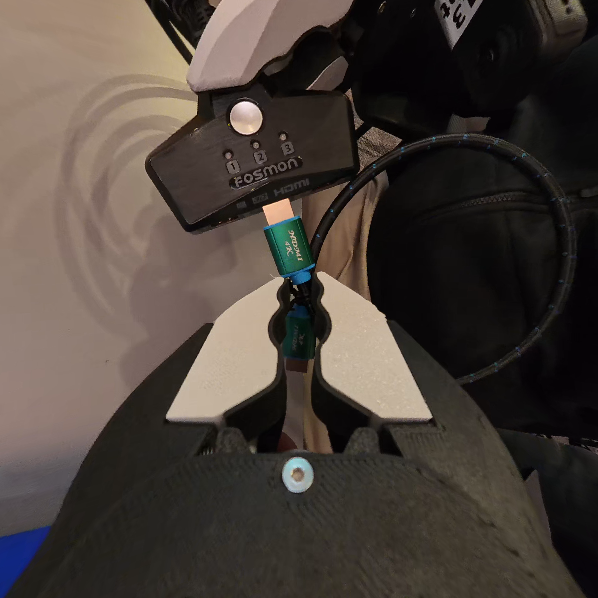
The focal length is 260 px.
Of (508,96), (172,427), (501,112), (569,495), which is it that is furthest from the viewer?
(569,495)

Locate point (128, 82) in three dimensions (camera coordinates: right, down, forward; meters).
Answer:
(-0.147, -0.187, 0.221)

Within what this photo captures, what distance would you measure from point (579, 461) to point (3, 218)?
667mm

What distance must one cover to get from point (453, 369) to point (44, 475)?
0.349m

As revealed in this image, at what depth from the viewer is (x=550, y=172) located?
0.231m

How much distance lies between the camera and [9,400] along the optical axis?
0.527ft

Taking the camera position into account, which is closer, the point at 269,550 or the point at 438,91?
the point at 269,550

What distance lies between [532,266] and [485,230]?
0.048m

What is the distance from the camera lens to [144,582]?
0.038 m

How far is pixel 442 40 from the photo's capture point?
249 mm

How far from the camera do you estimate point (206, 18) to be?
0.116 m

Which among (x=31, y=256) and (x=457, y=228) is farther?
(x=457, y=228)

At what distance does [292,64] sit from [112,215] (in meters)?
0.169

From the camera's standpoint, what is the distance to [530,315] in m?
0.229

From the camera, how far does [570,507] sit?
32.7 centimetres

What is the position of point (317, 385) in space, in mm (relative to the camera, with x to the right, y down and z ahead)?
(5, 24, 71)

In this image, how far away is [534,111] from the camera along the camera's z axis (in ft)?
0.805
